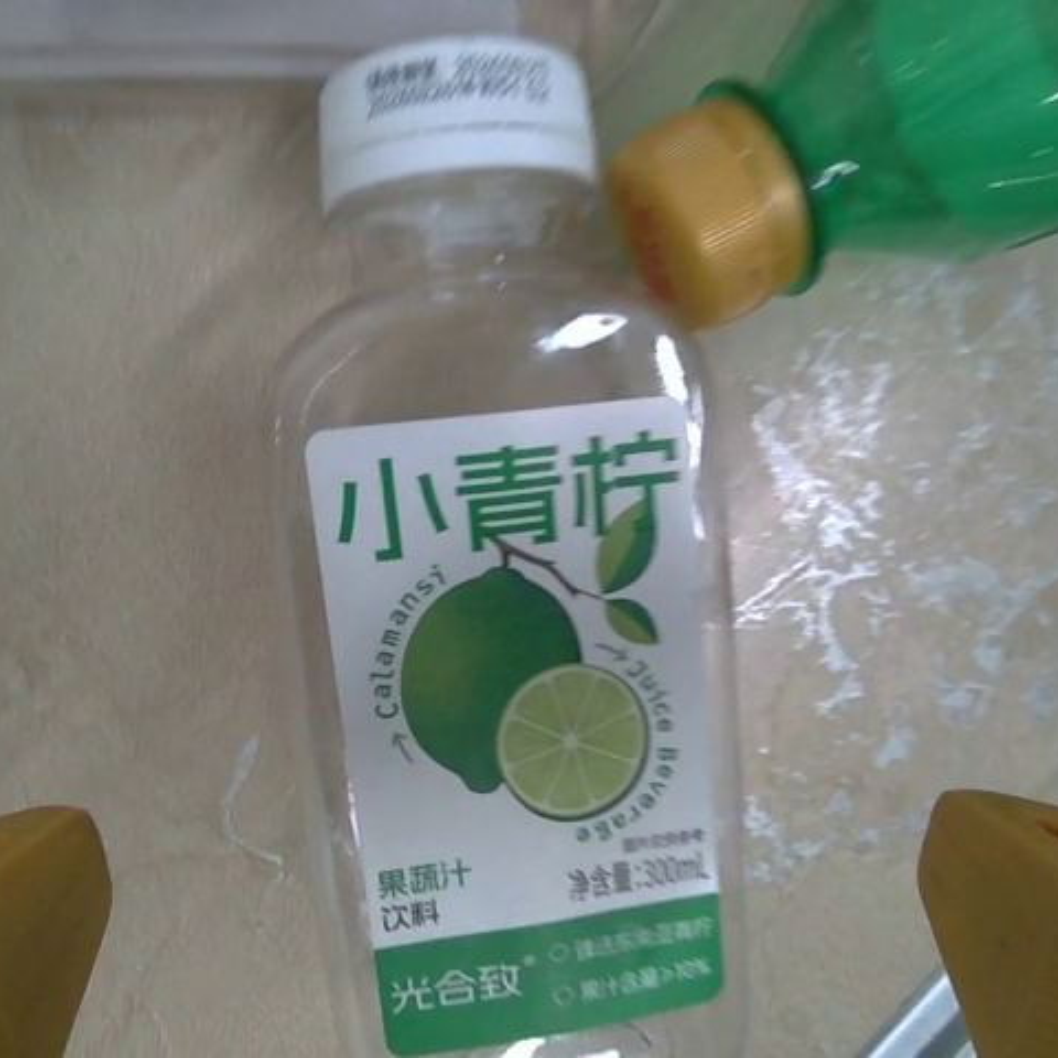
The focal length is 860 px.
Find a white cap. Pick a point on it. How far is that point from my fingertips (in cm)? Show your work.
Where the fingertips would meet: at (505, 837), depth ≈ 9.4 cm
White cap: at (457, 109), depth ≈ 11.0 cm
Ahead = object depth - fingertip depth = 11.0 - 9.4 = 1.6 cm
Right of the fingertips ≈ -0.6 cm
Down from the fingertips ≈ -8.8 cm
Straight-line distance = sqrt(ahead^2 + right^2 + down^2) = sqrt(1.6^2 + (-0.6)^2 + (-8.8)^2) = 9.0 cm
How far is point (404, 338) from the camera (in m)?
0.117
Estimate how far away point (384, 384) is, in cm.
11.6
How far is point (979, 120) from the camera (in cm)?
11.2
